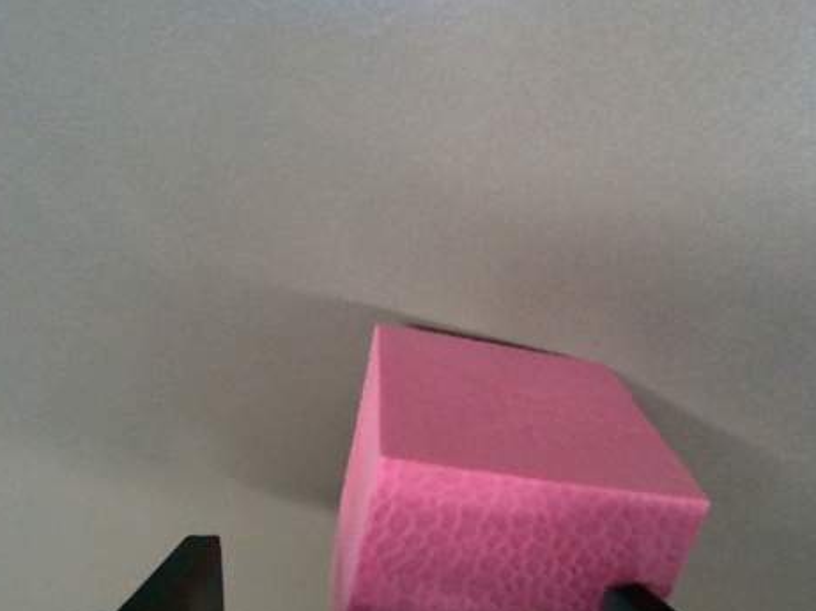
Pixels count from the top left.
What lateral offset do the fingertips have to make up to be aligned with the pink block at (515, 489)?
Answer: Just about 19 mm right.
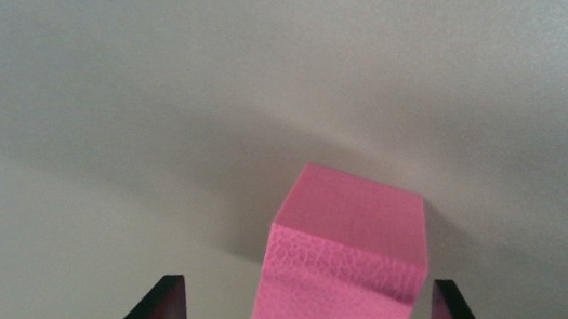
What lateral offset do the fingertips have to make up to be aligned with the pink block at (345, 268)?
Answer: Just about 14 mm right.
